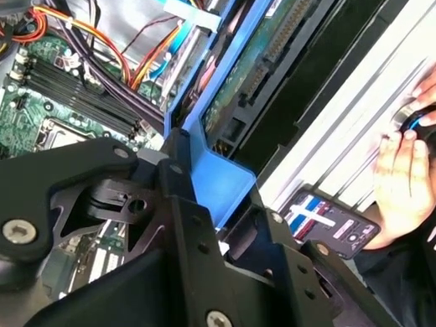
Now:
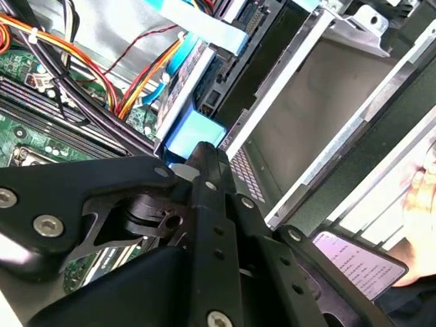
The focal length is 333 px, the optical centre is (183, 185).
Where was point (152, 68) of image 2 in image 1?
[157, 49]
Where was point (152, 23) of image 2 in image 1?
[156, 15]
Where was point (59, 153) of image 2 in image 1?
[80, 123]
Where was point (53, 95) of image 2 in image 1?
[76, 73]
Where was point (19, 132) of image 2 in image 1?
[48, 106]
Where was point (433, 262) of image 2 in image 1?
[401, 221]
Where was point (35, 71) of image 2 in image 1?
[63, 54]
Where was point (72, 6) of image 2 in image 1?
[95, 1]
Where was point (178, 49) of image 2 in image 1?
[177, 34]
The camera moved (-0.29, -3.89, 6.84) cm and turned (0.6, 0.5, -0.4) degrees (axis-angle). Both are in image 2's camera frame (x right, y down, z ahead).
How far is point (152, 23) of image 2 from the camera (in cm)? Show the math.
Match in image 1: (156, 15)
Lens distortion: small
Without the rotation = (156, 15) rotated by (-0.6, -0.5, 0.4) degrees = (154, 19)
Parallax in y = 19 − 23 = -4 px, too small to triangulate
Depth ≈ 29.0 cm
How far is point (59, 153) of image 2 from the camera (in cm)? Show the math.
Match in image 1: (80, 123)
Lens distortion: small
Without the rotation = (80, 123) rotated by (-0.6, -0.5, 0.4) degrees = (77, 126)
Parallax in y = 126 − 153 = -27 px
Pixels from centre = 126 − 185 = -59 px
Depth = (focal length × move down − pixels from centre × move ahead) ÷ parallax = (333 × (-3.89) − (-59) × 6.84) ÷ (-27) = (-1295.37 − (-403.56)) ÷ (-27) = -891.81 ÷ (-27) = 33.0 cm
